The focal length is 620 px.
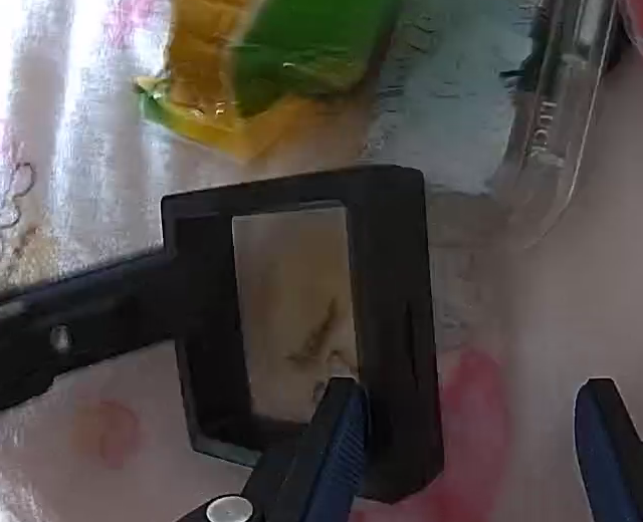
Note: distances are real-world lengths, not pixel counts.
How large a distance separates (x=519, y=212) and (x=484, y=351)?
1.46 inches

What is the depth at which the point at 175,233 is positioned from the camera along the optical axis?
16.0cm

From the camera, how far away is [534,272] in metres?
0.15

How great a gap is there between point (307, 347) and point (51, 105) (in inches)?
6.70

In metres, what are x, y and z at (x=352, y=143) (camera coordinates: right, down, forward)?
(0.008, -0.031, 0.163)

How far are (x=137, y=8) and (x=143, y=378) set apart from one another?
137 millimetres

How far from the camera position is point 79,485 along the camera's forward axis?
21.0cm

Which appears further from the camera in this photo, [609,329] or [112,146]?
[112,146]

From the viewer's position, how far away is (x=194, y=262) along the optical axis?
0.508 feet

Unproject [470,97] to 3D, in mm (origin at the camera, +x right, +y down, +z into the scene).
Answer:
(34, -39, 140)

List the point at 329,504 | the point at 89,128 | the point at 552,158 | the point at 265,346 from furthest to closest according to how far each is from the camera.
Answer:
the point at 89,128 → the point at 265,346 → the point at 552,158 → the point at 329,504

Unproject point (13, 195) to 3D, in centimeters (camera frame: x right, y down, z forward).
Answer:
(-13.5, -2.6, 24.5)

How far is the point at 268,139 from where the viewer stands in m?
0.17

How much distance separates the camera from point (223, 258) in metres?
0.16

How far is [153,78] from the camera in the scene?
200 mm

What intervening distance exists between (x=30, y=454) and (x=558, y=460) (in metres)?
0.19

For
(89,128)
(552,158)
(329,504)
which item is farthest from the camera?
(89,128)

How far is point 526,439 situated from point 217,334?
0.08 metres

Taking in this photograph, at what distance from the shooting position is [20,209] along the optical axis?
0.794 ft

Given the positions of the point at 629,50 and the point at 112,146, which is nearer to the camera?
the point at 629,50

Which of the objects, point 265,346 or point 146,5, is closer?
point 265,346

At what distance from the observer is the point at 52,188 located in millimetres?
237

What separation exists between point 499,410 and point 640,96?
0.288 feet
